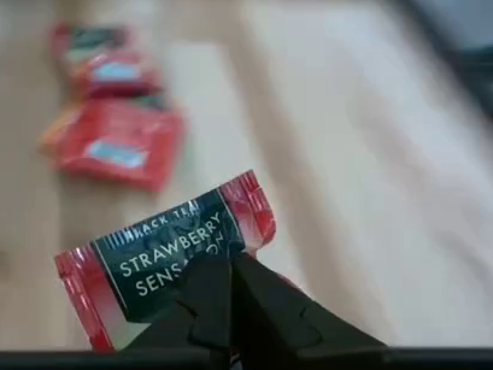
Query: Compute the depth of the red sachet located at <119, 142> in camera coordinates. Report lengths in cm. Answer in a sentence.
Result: The distance from the camera to the red sachet located at <119, 142> is 23.5 centimetres.
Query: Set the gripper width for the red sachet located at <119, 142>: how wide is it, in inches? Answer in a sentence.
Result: To grasp the red sachet located at <119, 142>, the gripper must open about 2.7 inches.
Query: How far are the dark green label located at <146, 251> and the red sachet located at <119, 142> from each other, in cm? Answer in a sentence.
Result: The direct distance between the dark green label located at <146, 251> and the red sachet located at <119, 142> works out to 13.8 centimetres.
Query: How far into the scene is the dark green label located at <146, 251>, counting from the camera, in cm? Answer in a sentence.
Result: The depth of the dark green label located at <146, 251> is 10.9 centimetres.
